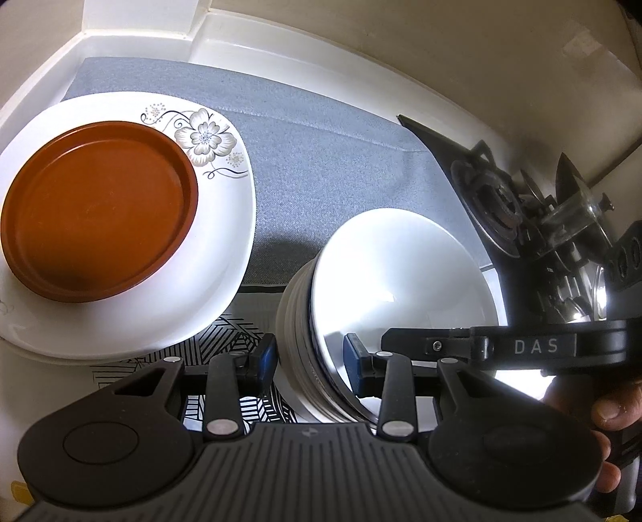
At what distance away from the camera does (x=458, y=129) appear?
593mm

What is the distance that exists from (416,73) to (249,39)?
33.1cm

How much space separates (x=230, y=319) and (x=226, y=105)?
236 millimetres

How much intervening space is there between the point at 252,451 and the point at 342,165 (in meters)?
0.31

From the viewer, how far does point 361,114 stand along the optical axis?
39.5cm

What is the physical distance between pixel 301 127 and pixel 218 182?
0.543 feet

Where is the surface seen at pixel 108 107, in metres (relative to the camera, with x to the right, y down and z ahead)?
(-0.174, -0.136, 0.179)

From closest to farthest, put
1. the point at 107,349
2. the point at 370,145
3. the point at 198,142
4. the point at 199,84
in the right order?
the point at 107,349
the point at 198,142
the point at 199,84
the point at 370,145

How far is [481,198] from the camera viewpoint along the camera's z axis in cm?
43.0

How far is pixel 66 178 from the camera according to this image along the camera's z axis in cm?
15.4

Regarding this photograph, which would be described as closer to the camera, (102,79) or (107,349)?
(107,349)

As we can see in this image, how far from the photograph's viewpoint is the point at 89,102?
168 millimetres

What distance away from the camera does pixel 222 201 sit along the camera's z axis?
0.633 feet

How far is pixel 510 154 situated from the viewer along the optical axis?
0.69 m

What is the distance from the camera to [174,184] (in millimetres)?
191

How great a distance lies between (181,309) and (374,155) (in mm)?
300

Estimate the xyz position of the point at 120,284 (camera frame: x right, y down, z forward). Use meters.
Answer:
(-0.112, 0.009, 0.144)

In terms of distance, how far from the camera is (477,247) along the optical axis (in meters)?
0.33

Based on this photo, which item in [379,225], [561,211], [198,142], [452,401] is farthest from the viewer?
[561,211]

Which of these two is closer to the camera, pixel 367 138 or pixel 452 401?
pixel 452 401

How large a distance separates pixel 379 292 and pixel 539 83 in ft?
2.50

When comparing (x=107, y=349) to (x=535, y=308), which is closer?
(x=107, y=349)

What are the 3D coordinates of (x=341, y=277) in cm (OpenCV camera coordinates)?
(1.4, 0.5, 16.3)
